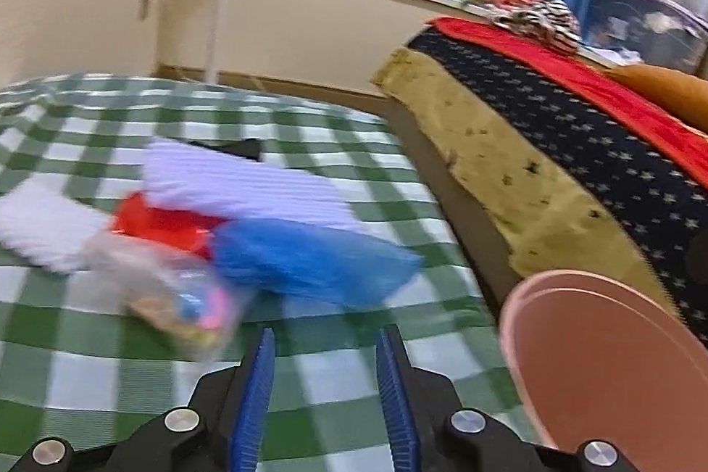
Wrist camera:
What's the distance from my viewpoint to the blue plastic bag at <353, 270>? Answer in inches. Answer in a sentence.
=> The camera sees the blue plastic bag at <353, 270> at a depth of 9 inches.
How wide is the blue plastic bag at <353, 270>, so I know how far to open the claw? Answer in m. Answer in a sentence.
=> The span of the blue plastic bag at <353, 270> from edge to edge is 0.04 meters.
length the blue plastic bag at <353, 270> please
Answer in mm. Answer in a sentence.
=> At its longest, the blue plastic bag at <353, 270> measures roughly 104 millimeters.
